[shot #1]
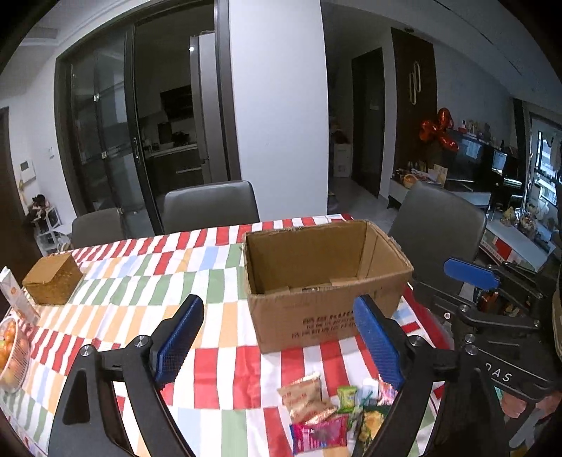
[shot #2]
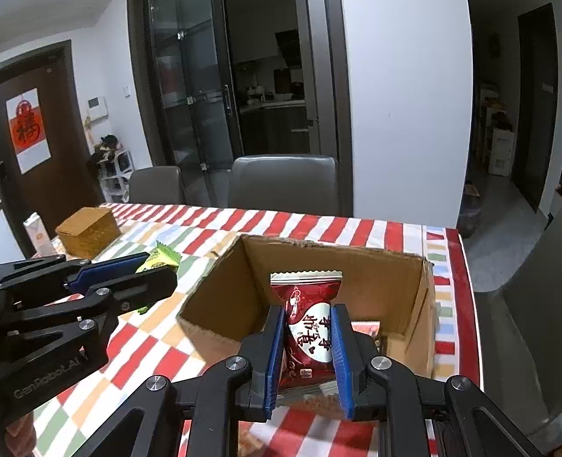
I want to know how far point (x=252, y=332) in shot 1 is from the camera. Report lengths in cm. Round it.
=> It's about 36 centimeters away.
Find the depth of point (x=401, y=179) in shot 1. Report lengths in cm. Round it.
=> 206 centimeters, roughly.
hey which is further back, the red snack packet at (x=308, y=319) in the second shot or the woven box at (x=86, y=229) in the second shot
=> The woven box is deeper.
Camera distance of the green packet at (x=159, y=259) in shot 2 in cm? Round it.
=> Maybe 15 centimeters.
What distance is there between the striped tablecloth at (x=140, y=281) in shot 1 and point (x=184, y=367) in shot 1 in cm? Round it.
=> About 30 centimeters apart.
